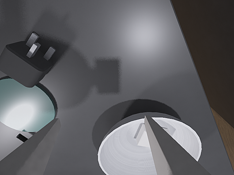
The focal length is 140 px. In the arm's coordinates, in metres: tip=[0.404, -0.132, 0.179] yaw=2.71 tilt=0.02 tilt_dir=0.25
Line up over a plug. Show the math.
Plug: pixel (26, 62)
Spot straight below the gripper: (107, 79)
Offset right in the image ≈ -0.079 m
Offset up in the image ≈ 0.037 m
Image right, in the arm's axes = (cos(yaw), sin(yaw)) = (cos(2.71), sin(2.71)) = (-0.908, 0.418)
Image up, in the arm's axes = (-sin(yaw), cos(yaw)) = (-0.418, -0.908)
Move = offset right * image right + offset up * image up = -0.079 * (-0.908, 0.418) + 0.037 * (-0.418, -0.908) = (0.056, -0.067) m
Target = tip + move = (0.404, -0.132) + (0.056, -0.067) = (0.460, -0.199) m
Distance to move = sqrt(0.056^2 + (-0.067)^2) = 0.087 m
Lined up already (within 0.02 m)? 0.087 >= 0.02, so no
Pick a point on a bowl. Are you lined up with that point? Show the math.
Bowl: pixel (139, 158)
Spot straight below the gripper: (107, 79)
Offset right in the image ≈ 0.050 m
Offset up in the image ≈ -0.151 m
Image right, in the arm's axes = (cos(yaw), sin(yaw)) = (cos(2.71), sin(2.71)) = (-0.908, 0.418)
Image up, in the arm's axes = (-sin(yaw), cos(yaw)) = (-0.418, -0.908)
Move = offset right * image right + offset up * image up = 0.050 * (-0.908, 0.418) + (-0.151) * (-0.418, -0.908) = (0.018, 0.158) m
Target = tip + move = (0.404, -0.132) + (0.018, 0.158) = (0.422, 0.026) m
Distance to move = sqrt(0.018^2 + 0.158^2) = 0.159 m
Lined up (within 0.02 m)? 0.159 >= 0.02, so no
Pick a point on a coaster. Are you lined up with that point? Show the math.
Coaster: pixel (24, 106)
Spot straight below the gripper: (107, 79)
Offset right in the image ≈ -0.123 m
Offset up in the image ≈ -0.038 m
Image right, in the arm's axes = (cos(yaw), sin(yaw)) = (cos(2.71), sin(2.71)) = (-0.908, 0.418)
Image up, in the arm's axes = (-sin(yaw), cos(yaw)) = (-0.418, -0.908)
Move = offset right * image right + offset up * image up = -0.123 * (-0.908, 0.418) + (-0.038) * (-0.418, -0.908) = (0.128, -0.017) m
Target = tip + move = (0.404, -0.132) + (0.128, -0.017) = (0.532, -0.149) m
Distance to move = sqrt(0.128^2 + (-0.017)^2) = 0.129 m
Lined up (within 0.02 m)? 0.129 >= 0.02, so no
